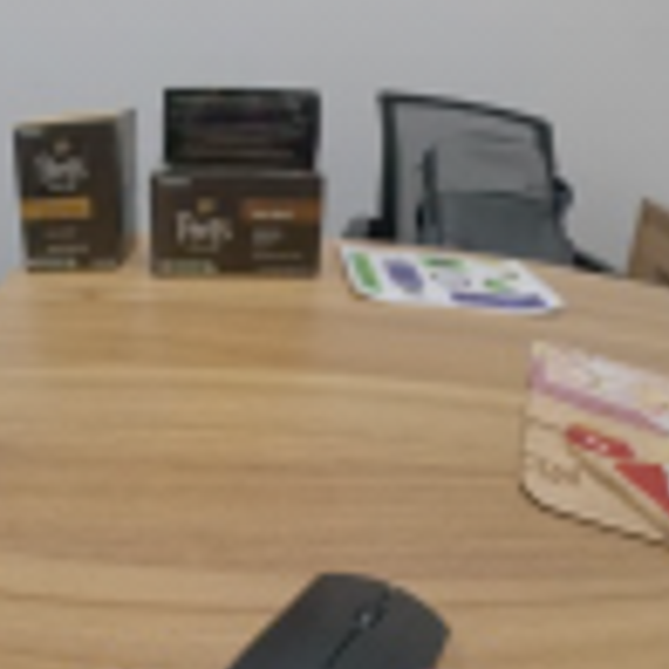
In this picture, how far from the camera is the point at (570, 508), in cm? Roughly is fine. Looks like 28 cm.
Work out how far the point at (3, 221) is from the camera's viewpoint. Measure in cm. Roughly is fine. 166 cm or so.
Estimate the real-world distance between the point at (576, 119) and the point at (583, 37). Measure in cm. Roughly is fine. About 28 cm apart.
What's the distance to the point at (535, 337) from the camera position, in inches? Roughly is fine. The depth is 19 in.
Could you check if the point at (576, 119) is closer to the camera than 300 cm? Yes.
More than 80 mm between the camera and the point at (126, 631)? Yes.
